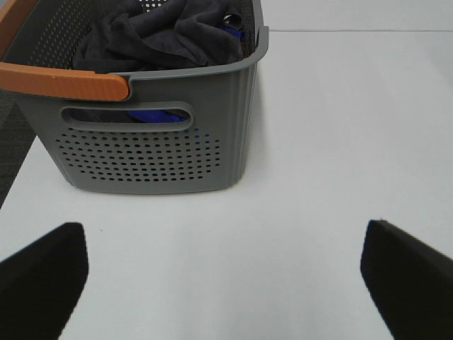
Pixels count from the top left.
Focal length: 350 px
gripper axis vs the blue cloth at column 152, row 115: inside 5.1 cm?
no
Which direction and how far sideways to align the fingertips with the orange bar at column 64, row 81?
12.7 cm left
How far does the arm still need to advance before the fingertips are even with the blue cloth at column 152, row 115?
about 33.2 cm
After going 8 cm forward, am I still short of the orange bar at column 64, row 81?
yes
